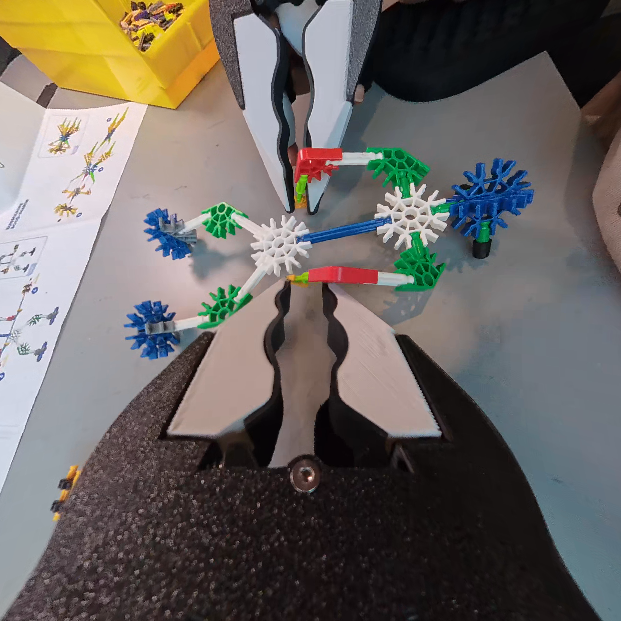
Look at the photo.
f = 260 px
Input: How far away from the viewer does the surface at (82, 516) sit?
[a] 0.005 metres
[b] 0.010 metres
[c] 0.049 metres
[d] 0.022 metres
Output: c
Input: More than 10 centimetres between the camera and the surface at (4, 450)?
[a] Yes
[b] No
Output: a
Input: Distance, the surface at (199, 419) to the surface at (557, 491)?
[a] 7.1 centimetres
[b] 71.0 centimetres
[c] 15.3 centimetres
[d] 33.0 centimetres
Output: c
